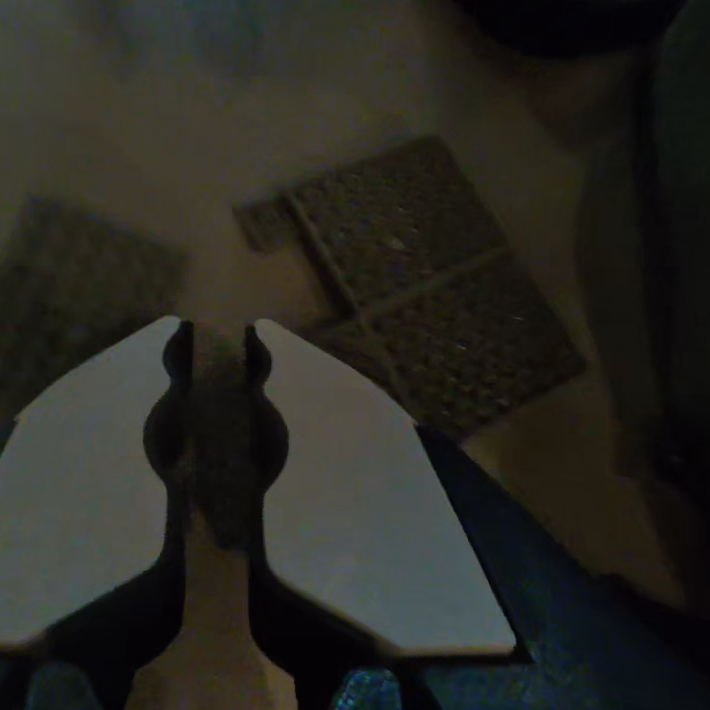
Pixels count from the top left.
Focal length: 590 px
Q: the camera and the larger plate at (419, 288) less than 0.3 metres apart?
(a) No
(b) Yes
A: (b)
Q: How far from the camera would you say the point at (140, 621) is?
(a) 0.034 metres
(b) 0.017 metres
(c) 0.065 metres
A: (c)
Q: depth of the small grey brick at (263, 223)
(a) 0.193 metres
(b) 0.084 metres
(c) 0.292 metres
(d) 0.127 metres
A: (a)
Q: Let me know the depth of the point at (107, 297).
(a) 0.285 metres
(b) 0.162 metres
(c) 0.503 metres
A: (b)
